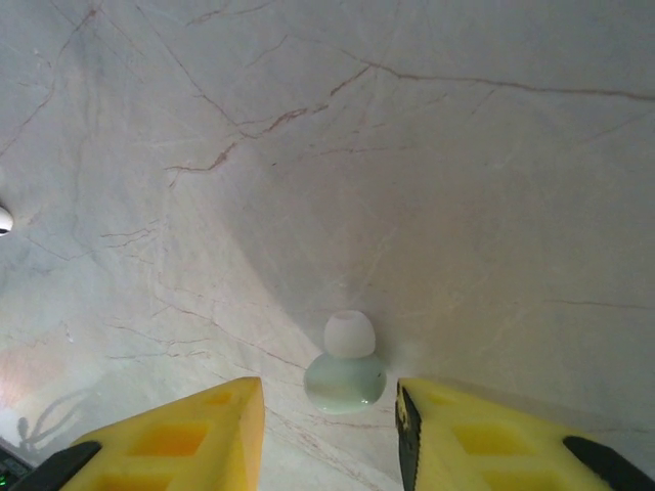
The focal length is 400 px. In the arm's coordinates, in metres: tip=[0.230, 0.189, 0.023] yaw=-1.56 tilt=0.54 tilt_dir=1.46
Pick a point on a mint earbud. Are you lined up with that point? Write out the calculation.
Mint earbud: at (346, 368)
Where the gripper would land: (331, 395)
Offset right in the picture ≈ 0.003 m
Offset up in the picture ≈ 0.007 m
Picture right, in the arm's axes = (cos(yaw), sin(yaw)) = (cos(-1.56), sin(-1.56)) = (0.011, -1.000)
Picture up, in the arm's axes = (-sin(yaw), cos(yaw)) = (1.000, 0.011)
Move = offset right × picture right + offset up × picture up = 0.003 × (0.011, -1.000) + 0.007 × (1.000, 0.011) = (0.007, -0.003) m
New position = tip + move = (0.230, 0.189) + (0.007, -0.003) = (0.237, 0.186) m
Length of the move = √(0.007² + (-0.003)²) = 0.008 m
Lined up (within 0.02 m)? 0.008 < 0.02, so yes
